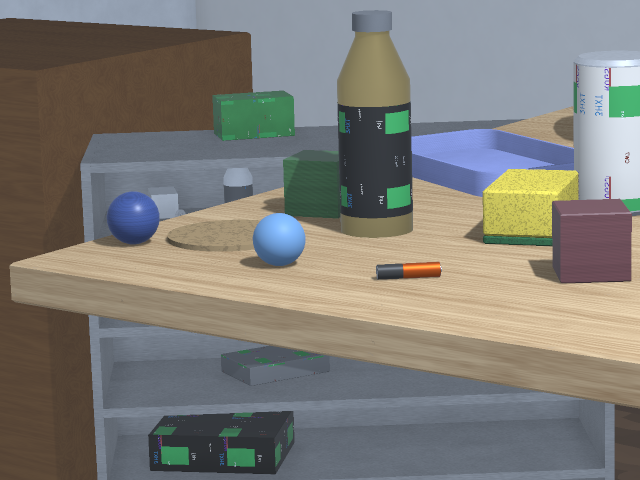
Looking through the camera, the block at (591, 241) is about 1.43 m away.
Between the bottle at (374, 133) and the spot at (218, 339), the one closer to the camera is the bottle at (374, 133).
The picture puts the coaster at (215, 235) at a depth of 1.60 m.
Relative to the camera, the spot at (351, 91) sits at a depth of 1.58 m.
Of the spot at (338, 162) and the spot at (117, 62), the one nearer the lens is the spot at (338, 162).
From where the picture was taken, the can at (608, 126) is about 1.62 m away.
